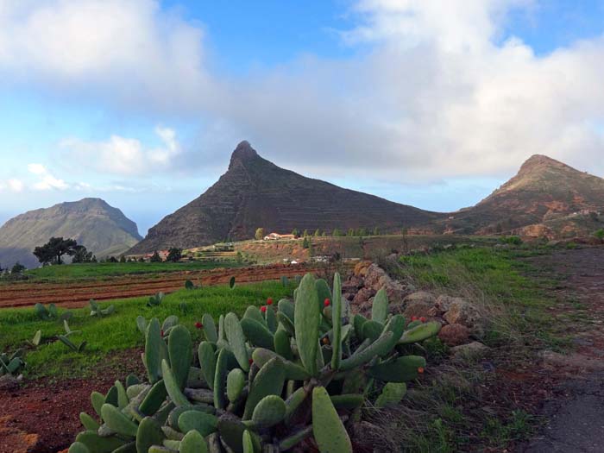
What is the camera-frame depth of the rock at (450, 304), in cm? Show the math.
Edges: (435, 301), (462, 307)
Real size across the view ≈ 30.8 cm
Size in pixels = √((462 - 435)² + (307 - 301)²) = 28 px
Focal length ≈ 470 px
Distance = focal length × real size / size in pixels = 470 × 30.8 / 28 = 517.0 cm
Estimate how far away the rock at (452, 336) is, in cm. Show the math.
Edges: (438, 335), (470, 335)
Real size across the view ≈ 29.7 cm
Size in pixels = 470 - 438 = 32 px
Distance = focal length × real size / size in pixels = 470 × 29.7 / 32 = 436.2 cm
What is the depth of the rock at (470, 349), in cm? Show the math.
Edges: (452, 354), (489, 347)
Real size across the view ≈ 31.7 cm
Size in pixels = √((489 - 452)² + (354 - 347)²) = 38 px
Distance = focal length × real size / size in pixels = 470 × 31.7 / 38 = 392.1 cm
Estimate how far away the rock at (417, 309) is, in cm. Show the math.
Edges: (403, 310), (434, 309)
Real size across the view ≈ 32.7 cm
Size in pixels = √((434 - 403)² + (310 - 309)²) = 31 px
Distance = focal length × real size / size in pixels = 470 × 32.7 / 31 = 495.8 cm
